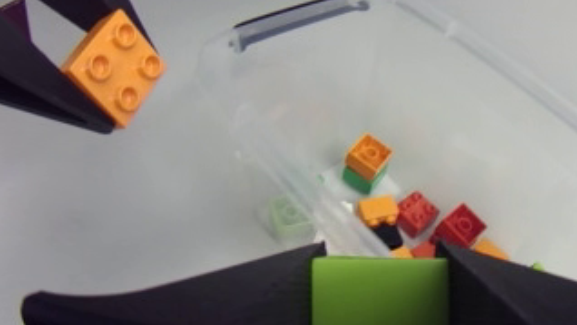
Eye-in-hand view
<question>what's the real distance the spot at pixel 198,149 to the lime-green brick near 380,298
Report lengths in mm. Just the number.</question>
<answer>369</answer>
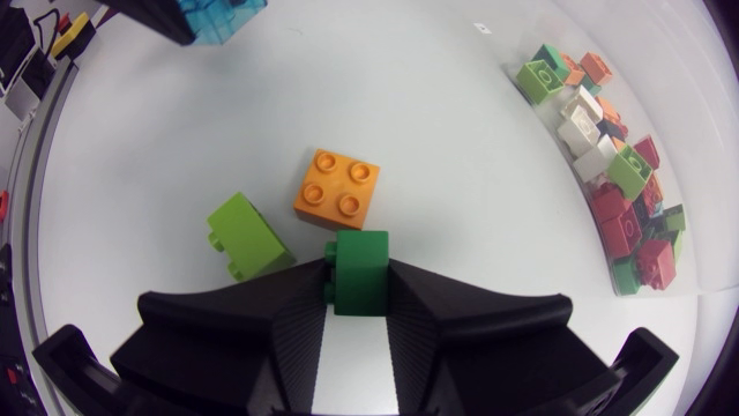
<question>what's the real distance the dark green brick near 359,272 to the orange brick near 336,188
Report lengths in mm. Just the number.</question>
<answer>41</answer>
